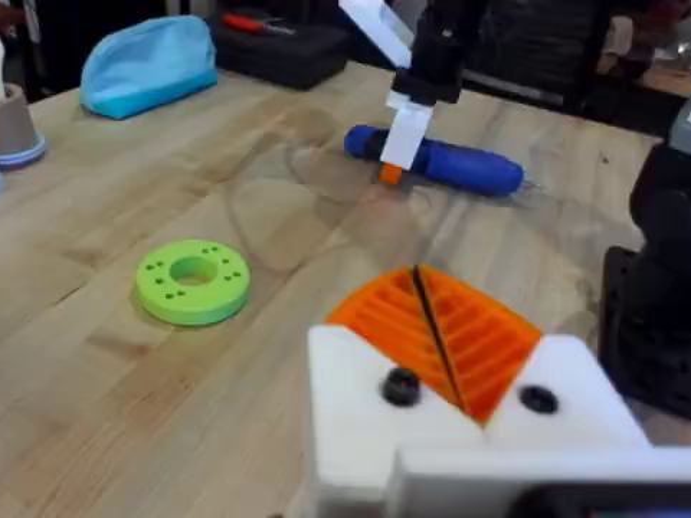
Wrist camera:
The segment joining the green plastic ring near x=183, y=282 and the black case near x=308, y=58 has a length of 49 cm.
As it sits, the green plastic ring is 2 cm tall.
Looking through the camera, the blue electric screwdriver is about 57 cm away.
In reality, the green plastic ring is 9 cm wide.
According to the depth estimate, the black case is 78 cm from the camera.
